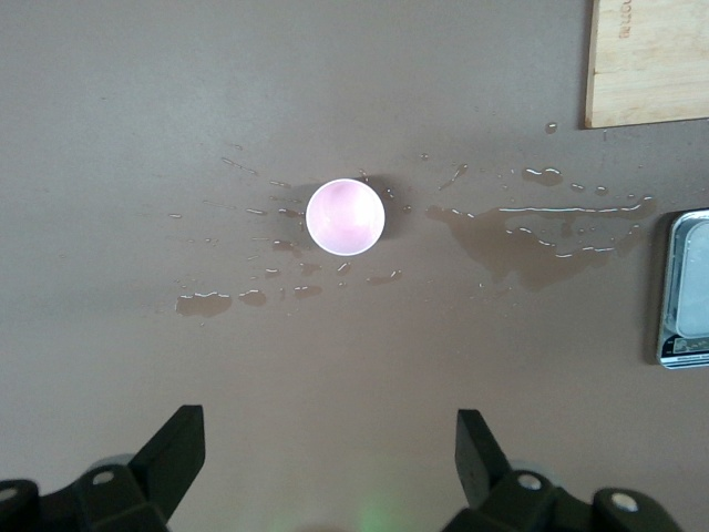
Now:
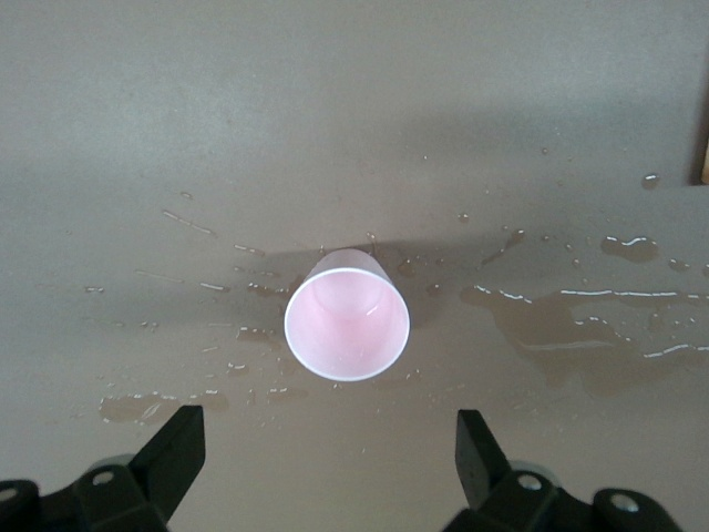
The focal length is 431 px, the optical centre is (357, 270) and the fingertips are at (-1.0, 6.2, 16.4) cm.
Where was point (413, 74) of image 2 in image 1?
[386, 61]
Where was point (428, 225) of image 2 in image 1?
[400, 163]
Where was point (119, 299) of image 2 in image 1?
[191, 222]
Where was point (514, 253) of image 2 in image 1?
[461, 181]
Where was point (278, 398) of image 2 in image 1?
[301, 294]
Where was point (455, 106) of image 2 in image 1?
[415, 81]
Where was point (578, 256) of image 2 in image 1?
[506, 183]
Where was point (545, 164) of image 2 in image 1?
[477, 118]
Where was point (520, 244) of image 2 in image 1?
[465, 175]
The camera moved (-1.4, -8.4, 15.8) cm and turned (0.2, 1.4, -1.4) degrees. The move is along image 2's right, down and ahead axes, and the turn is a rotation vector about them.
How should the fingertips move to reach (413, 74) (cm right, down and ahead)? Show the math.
Match in image 1: (386, 61)
Lens distortion: small
Without the rotation = (386, 61) rotated by (-0.2, -1.4, 1.4) degrees = (380, 64)
Shift in x = 380 - 413 = -33 px
Pixels from centre = 380 - 357 = 23 px
Depth = (focal length * move right - pixels from centre * move ahead) / shift = (431 * (-1.4) - 23 * 15.8) / (-33) = (-603.4 - 363.4) / (-33) = -966.8 / (-33) = 29.3 cm
Right of the camera = (x - centre x) * depth / focal length = (413 - 357) * 29.3 / 431 = 3.8 cm
Down from the camera = (y - centre y) * depth / focal length = (74 - 270) * 29.3 / 431 = -13.3 cm
From the fingertips = (right, down, depth) - fingertips = (3.8, -13.3, 29.3) - (-1.0, 6.2, 16.4) = (4.8, -19.5, 12.9) cm
If I closed now, would that point be between the fingertips? no
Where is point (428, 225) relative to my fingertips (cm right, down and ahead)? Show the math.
Match in image 1: (400, 163)
Lens distortion: small
Without the rotation = (400, 163) rotated by (-0.2, -1.4, 1.4) degrees = (392, 166)
Shift in y = 166 - 225 = -59 px
Pixels from centre = 166 - 270 = -104 px
Depth = (focal length * move down - pixels from centre * move ahead) / shift = (431 * (-8.4) - (-104) * 15.8) / (-59) = (-3620.4 - (-1643.2)) / (-59) = -1977.2 / (-59) = 33.5 cm
Right of the camera = (x - centre x) * depth / focal length = (428 - 357) * 33.5 / 431 = 5.5 cm
Down from the camera = (y - centre y) * depth / focal length = (225 - 270) * 33.5 / 431 = -3.5 cm
From the fingertips = (right, down, depth) - fingertips = (5.5, -3.5, 33.5) - (-1.0, 6.2, 16.4) = (6.5, -9.7, 17.1) cm
If I closed now, would that point be between the fingertips? no
